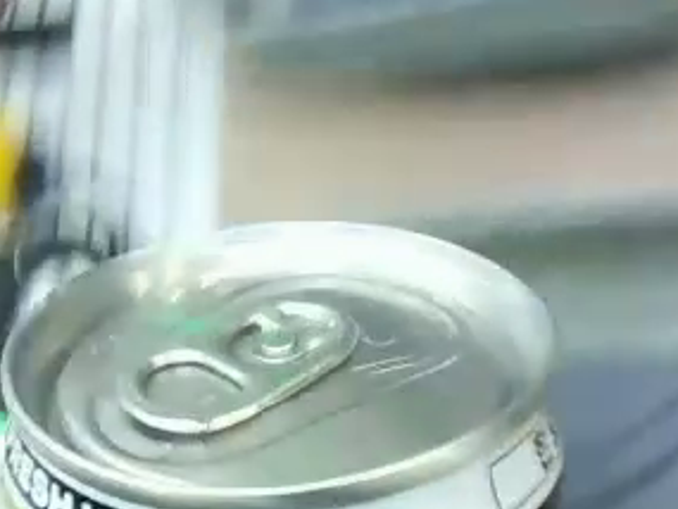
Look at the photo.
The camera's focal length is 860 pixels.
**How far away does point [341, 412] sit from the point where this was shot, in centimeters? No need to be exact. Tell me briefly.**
The range from the camera to point [341, 412] is 11 cm.

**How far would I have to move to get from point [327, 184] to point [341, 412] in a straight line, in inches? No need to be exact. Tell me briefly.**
Going straight from point [327, 184] to point [341, 412] covers 11 in.

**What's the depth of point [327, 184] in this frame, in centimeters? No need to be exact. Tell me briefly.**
Point [327, 184] appears at a camera distance of 37 cm.

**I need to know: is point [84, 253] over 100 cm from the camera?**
no

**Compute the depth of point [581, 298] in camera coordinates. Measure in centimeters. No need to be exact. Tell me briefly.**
In this image, the depth of point [581, 298] is roughly 32 cm.

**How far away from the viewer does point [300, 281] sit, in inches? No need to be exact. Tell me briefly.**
The camera sees point [300, 281] at a depth of 5 in.

